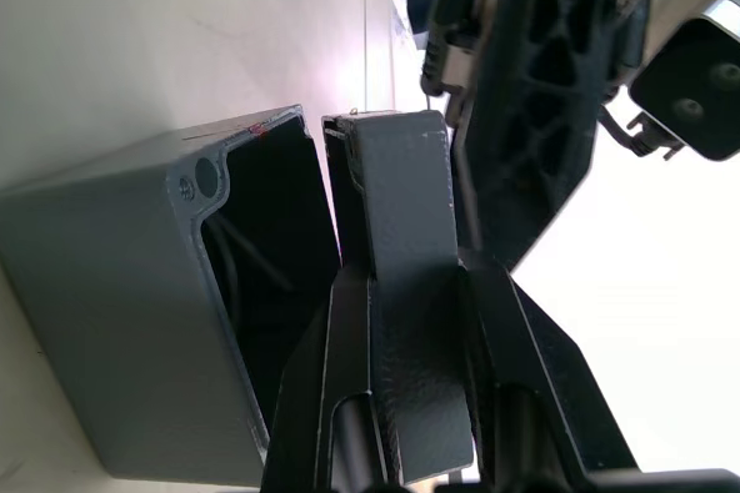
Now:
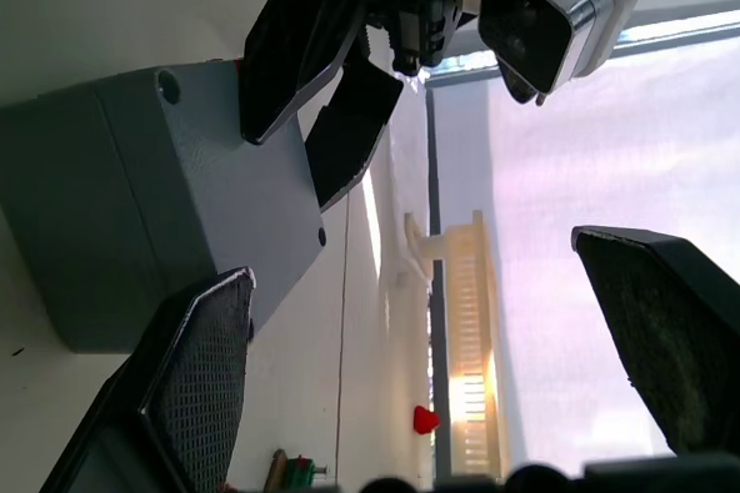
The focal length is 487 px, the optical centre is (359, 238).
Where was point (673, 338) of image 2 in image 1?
on the gripper
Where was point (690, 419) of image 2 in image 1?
on the gripper
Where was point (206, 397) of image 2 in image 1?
on the gripper
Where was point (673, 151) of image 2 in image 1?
hidden
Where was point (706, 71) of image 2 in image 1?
hidden
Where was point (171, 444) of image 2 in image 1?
on the gripper
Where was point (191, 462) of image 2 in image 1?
on the gripper
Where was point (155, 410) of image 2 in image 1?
on the gripper
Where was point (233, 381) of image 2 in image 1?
on the gripper
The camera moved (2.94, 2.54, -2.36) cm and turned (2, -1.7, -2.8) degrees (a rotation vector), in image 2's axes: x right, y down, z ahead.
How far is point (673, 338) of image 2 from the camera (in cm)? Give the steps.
Same point in image 1: it moves with the camera, so can't triangulate
Depth by eye: about 7.0 cm
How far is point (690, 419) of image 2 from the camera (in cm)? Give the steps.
Same point in image 1: it moves with the camera, so can't triangulate
Depth by eye: about 6.7 cm
